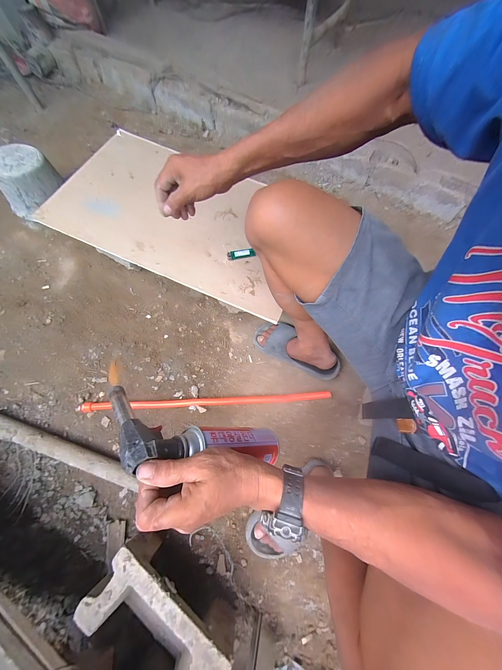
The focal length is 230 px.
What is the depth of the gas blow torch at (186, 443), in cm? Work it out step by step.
Edges: (110, 401), (279, 451)
Actual size ≈ 26.1 cm
Size in pixels = √((279 - 110)² + (451 - 401)²) = 176 px
Distance = focal length · actual size / size in pixels = 230 · 26.1 / 176 = 34.1 cm
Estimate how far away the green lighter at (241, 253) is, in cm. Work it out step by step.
Edges: (226, 256), (255, 252)
Actual size ≈ 8.2 cm
Size in pixels = √((255 - 226)² + (256 - 252)²) = 29 px
Distance = focal length · actual size / size in pixels = 230 · 8.2 / 29 = 65.0 cm
